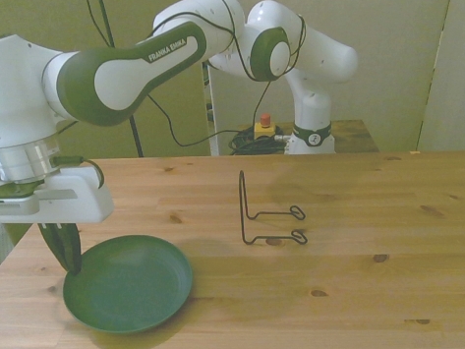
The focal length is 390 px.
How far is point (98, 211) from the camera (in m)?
0.528
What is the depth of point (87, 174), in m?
0.519
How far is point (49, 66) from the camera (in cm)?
51.0
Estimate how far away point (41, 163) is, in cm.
51.1
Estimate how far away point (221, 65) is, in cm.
83.6
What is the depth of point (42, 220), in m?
0.570
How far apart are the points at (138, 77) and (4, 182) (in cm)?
24.0
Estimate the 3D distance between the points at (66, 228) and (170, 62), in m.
0.289
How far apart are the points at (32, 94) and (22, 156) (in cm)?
8.0
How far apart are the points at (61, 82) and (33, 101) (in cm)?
5.4
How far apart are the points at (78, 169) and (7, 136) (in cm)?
9.1
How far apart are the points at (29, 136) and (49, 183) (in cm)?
6.9
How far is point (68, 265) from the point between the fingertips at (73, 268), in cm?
1.9
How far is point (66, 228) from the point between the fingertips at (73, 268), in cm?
8.2
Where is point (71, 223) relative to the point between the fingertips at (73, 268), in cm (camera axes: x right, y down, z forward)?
1.4, -7.6, -3.5
